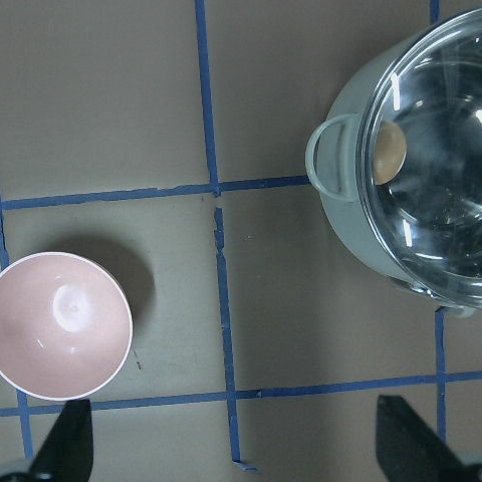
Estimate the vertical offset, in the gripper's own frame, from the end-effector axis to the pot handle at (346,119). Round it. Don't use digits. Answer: thirteen centimetres up
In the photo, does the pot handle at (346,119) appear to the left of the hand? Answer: no
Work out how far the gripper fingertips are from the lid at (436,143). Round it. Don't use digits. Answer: forty-one centimetres
